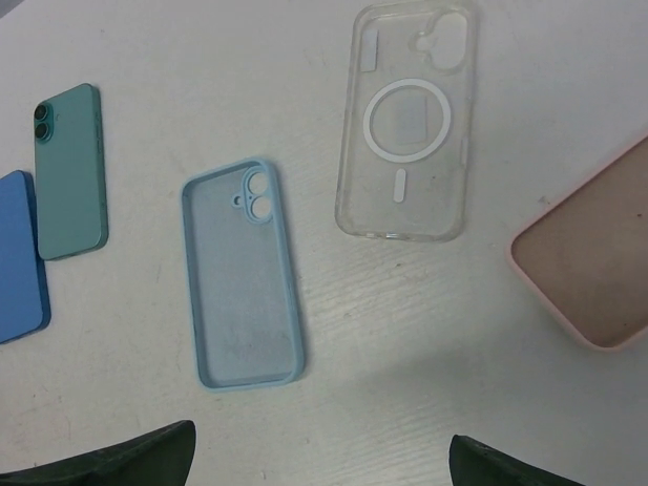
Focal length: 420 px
Input: depth of the light-blue phone case @ (243, 273)
Output: about 268 mm
Input: which is deeper pixel (32, 363) or the pink case @ (598, 257)
Output: pixel (32, 363)
Input: How much distance separates the camera from pixel (567, 274)?
Output: about 210 mm
